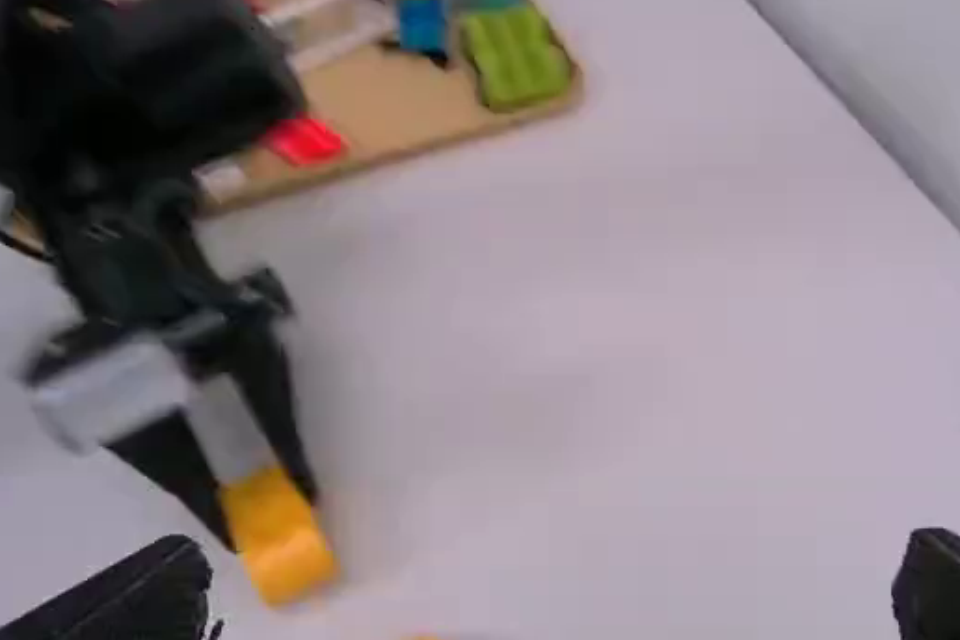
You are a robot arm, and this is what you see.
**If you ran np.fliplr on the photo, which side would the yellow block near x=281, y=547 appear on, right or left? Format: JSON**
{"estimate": "right"}

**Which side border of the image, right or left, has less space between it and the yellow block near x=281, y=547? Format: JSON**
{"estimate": "left"}

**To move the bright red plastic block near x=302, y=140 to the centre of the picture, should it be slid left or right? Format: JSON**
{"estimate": "right"}

